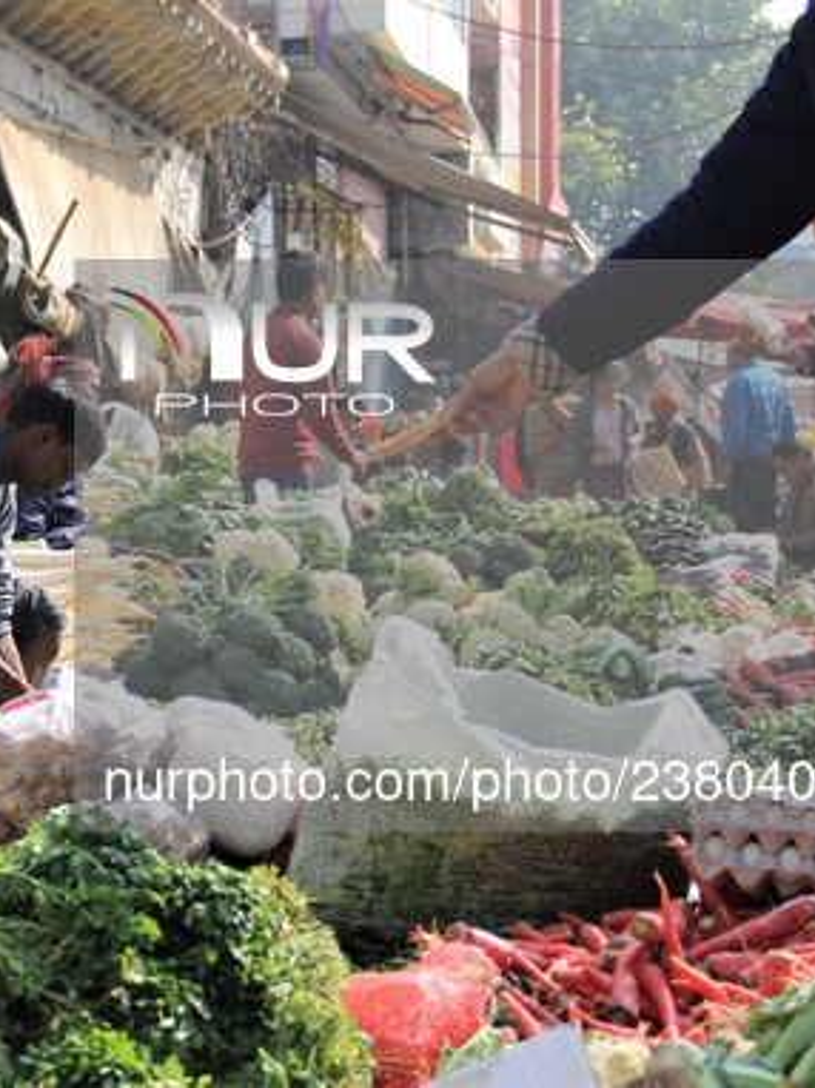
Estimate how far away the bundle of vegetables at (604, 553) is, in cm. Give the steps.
Opposite edges: (546, 567), (649, 566)
Physical span ≈ 19.7 cm
Apparent span = sqrt((649 - 546)^2 + (567 - 566)^2) = 103 px
Focal length ≈ 2230 px
Distance = focal length * physical span / apparent span = 2230 * 19.7 / 103 = 426.5 cm
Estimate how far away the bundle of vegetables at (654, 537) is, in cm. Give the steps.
Opposite edges: (603, 512), (701, 512)
Physical span ≈ 18.6 cm
Apparent span = 701 - 603 = 98 px
Distance = focal length * physical span / apparent span = 2230 * 18.6 / 98 = 423.2 cm
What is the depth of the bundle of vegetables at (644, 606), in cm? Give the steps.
Opposite edges: (553, 571), (712, 626)
Physical span ≈ 32.4 cm
Apparent span = sqrt((712 - 553)^2 + (626 - 571)^2) = 168 px
Distance = focal length * physical span / apparent span = 2230 * 32.4 / 168 = 430.1 cm
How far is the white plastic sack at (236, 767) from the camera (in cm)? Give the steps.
Opposite edges: (235, 705), (235, 856)
Physical span ≈ 30.3 cm
Apparent span = 856 - 705 = 151 px
Distance = focal length * physical span / apparent span = 2230 * 30.3 / 151 = 447.5 cm
